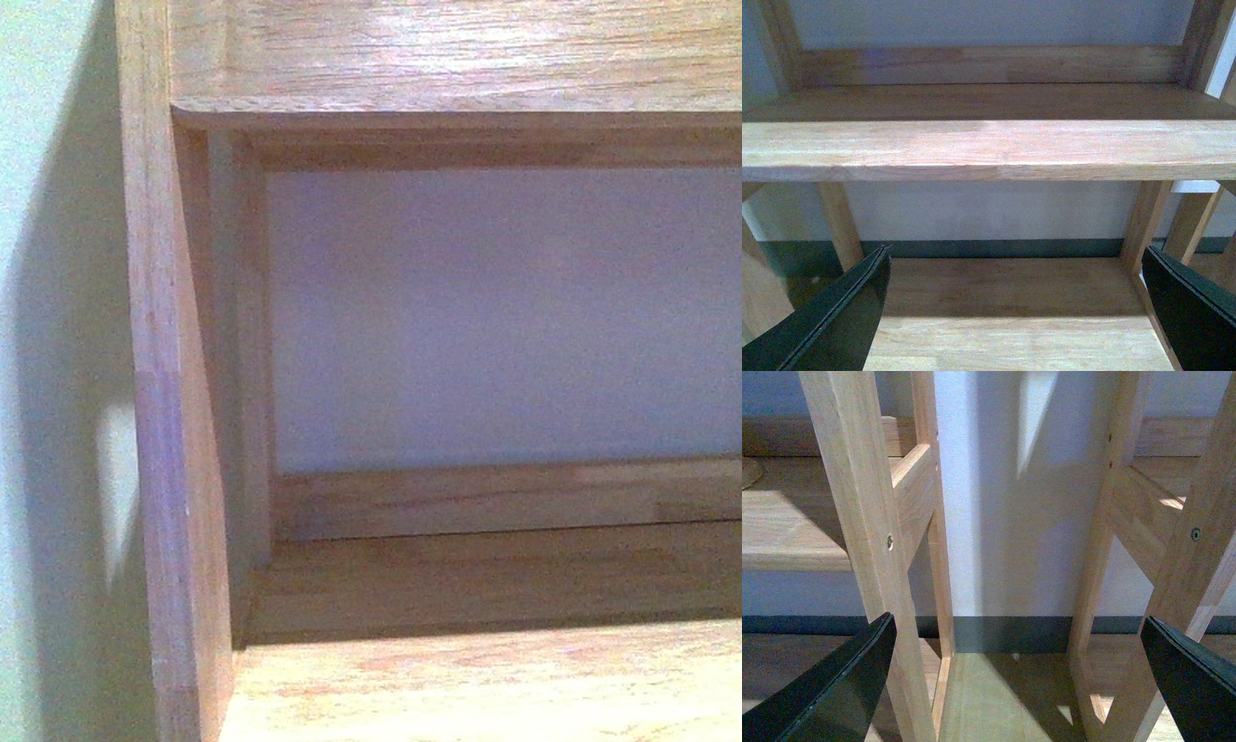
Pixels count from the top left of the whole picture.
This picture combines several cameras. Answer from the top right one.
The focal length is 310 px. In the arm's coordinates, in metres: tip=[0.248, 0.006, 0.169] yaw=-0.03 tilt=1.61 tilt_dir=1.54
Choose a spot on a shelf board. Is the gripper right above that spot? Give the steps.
Shelf board: at (989, 151)
Going straight down, the gripper lands at: (1012, 360)
Error right in the picture ~ -0.009 m
Error up in the picture ~ 0.193 m
Picture right, in the arm's axes = (cos(yaw), sin(yaw)) = (cos(-0.03), sin(-0.03)) = (1.000, -0.030)
Picture up, in the arm's axes = (-sin(yaw), cos(yaw)) = (0.030, 1.000)
Move = error right * picture right + error up * picture up = -0.009 * (1.000, -0.030) + 0.193 * (0.030, 1.000) = (-0.003, 0.193) m
New position = tip + move = (0.248, 0.006) + (-0.003, 0.193) = (0.245, 0.199) m
Length of the move = sqrt((-0.003)**2 + 0.193**2) = 0.193 m
Lined up (within 0.02 m)? 0.193 >= 0.02, so no
